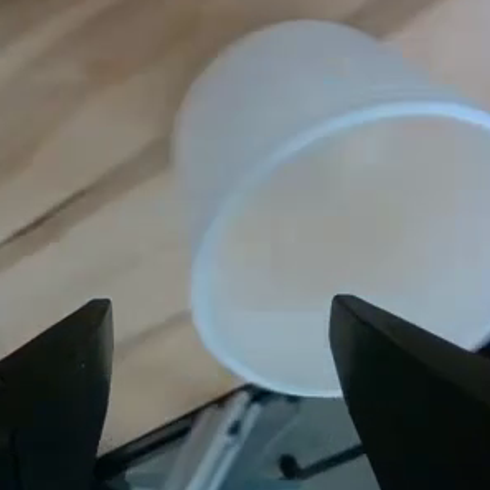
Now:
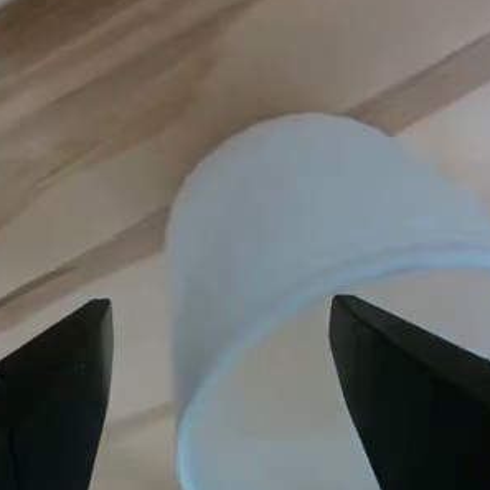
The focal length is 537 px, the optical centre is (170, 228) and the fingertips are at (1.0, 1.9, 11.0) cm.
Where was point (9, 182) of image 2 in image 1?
[36, 109]
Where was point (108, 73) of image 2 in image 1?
out of view
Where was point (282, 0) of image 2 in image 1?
out of view
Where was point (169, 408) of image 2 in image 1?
[185, 313]
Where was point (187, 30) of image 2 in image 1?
out of view
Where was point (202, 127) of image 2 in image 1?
[204, 45]
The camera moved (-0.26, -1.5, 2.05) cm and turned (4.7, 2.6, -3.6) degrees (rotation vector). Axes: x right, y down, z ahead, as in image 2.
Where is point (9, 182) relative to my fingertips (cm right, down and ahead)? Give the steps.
Same point in image 1: (36, 109)
Lens distortion: small
Without the rotation = (36, 109) rotated by (-4.7, -2.6, 3.6) degrees = (18, 144)
Shift in y = 144 - 182 = -38 px
Pixels from centre = 144 - 228 = -84 px
Depth = (focal length × move down - pixels from centre × move ahead) / shift = (537 × (-1.5) - (-84) × 2.05) / (-38) = (-805.5 - (-172.2)) / (-38) = -633.3 / (-38) = 16.7 cm
Right of the camera = (x - centre x) × depth / focal length = (9 - 170) × 16.7 / 537 = -5.0 cm
Down from the camera = (y - centre y) × depth / focal length = (182 - 228) × 16.7 / 537 = -1.4 cm
From the fingertips = (right, down, depth) - fingertips = (-5.0, -1.4, 16.7) - (1.0, 1.9, 11.0) = (-6.0, -3.3, 5.7) cm
Would closing now pinch that exact spot? no
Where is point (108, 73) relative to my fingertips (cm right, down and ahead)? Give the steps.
Same point in image 1: out of view, so can't triangulate
Depth ≈ 15.2 cm
Right of the camera = (x - centre x) × depth / focal length = (108 - 170) × 15.2 / 537 = -1.8 cm
Down from the camera = (y - centre y) × depth / focal length = (73 - 228) × 15.2 / 537 = -4.4 cm
From the fingertips = (right, down, depth) - fingertips = (-1.8, -4.4, 15.2) - (1.0, 1.9, 11.0) = (-2.8, -6.3, 4.2) cm
Would closing now pinch that exact spot? no
